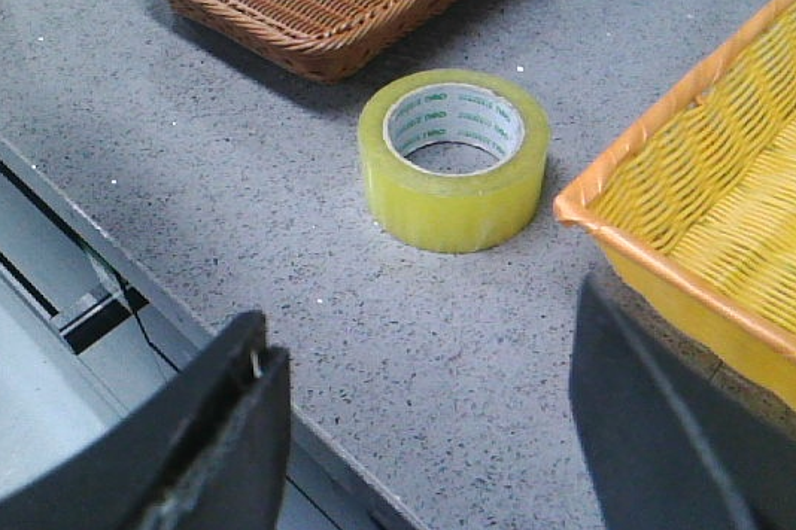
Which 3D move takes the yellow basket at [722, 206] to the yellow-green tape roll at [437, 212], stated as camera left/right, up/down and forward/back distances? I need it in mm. 165 to the left, 1 down, 30 back
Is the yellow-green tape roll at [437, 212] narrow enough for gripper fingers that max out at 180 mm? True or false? true
